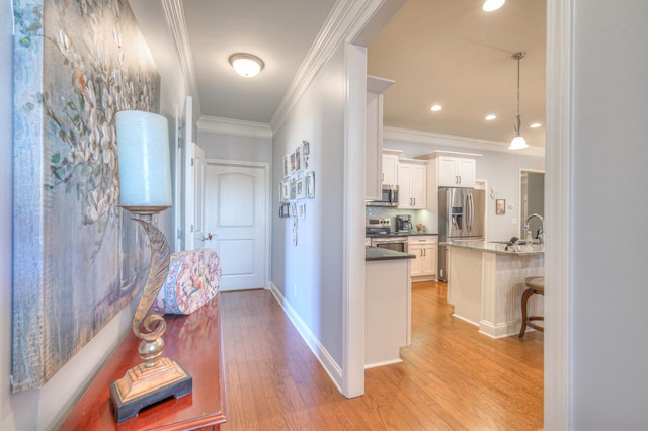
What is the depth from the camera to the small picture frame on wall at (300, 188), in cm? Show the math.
Opposite edges: (300, 178), (300, 199)
Physical size parallel to the image plane ~ 23.3 cm
Size in pixels = 199 - 178 = 21 px
Focal length ~ 270 px
Distance from the camera = focal length * physical size / size in pixels = 270 * 23.3 / 21 = 299.6 cm
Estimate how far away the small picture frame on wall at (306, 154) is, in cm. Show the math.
Opposite edges: (305, 140), (306, 168)
Physical size parallel to the image plane ~ 29.4 cm
Size in pixels = sqrt((306 - 305)**2 + (168 - 140)**2) = 28 px
Distance from the camera = focal length * physical size / size in pixels = 270 * 29.4 / 28 = 283.5 cm
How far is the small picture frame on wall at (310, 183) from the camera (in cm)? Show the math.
Opposite edges: (309, 171), (309, 198)
Physical size parallel to the image plane ~ 26.9 cm
Size in pixels = 198 - 171 = 27 px
Distance from the camera = focal length * physical size / size in pixels = 270 * 26.9 / 27 = 269.0 cm
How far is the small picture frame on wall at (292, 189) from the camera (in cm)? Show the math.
Opposite edges: (292, 178), (292, 200)
Physical size parallel to the image plane ~ 26.0 cm
Size in pixels = 200 - 178 = 22 px
Distance from the camera = focal length * physical size / size in pixels = 270 * 26.0 / 22 = 319.1 cm
